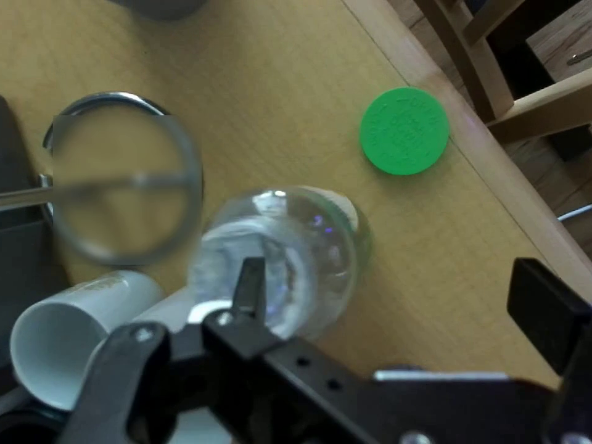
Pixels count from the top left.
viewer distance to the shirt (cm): not in this picture
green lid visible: yes
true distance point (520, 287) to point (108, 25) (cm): 33.2
